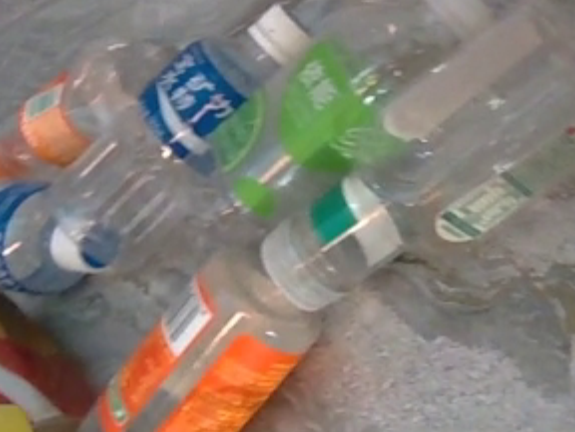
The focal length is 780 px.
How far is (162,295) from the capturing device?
446mm

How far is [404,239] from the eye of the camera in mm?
314

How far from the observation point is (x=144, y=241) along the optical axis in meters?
0.437

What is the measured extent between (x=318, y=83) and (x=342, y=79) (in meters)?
0.012

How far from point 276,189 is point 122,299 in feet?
0.516

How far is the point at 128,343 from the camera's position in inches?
17.72

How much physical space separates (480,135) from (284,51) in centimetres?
13.8

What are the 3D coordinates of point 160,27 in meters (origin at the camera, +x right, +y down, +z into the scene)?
(-0.086, -0.130, 0.544)

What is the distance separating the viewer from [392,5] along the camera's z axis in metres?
0.410

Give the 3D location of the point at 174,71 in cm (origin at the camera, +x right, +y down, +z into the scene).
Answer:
(-5.6, -7.4, 40.4)

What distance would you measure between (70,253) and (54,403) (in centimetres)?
7.9

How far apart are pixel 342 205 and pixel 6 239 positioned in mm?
216

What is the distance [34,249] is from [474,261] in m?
0.247

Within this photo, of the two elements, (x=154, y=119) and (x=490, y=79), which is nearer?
(x=490, y=79)

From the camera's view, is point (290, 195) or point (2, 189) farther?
point (2, 189)

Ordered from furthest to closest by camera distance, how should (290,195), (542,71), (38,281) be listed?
(38,281) > (290,195) > (542,71)

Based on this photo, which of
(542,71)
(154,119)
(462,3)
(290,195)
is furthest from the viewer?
(154,119)

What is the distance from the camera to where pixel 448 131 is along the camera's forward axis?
302mm

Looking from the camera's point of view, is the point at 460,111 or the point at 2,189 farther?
the point at 2,189

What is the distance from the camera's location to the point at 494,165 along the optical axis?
0.284 m

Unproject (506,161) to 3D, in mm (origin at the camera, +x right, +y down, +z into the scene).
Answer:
(81, -20, 282)

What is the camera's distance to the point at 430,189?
11.73 inches

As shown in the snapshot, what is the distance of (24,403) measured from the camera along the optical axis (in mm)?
391
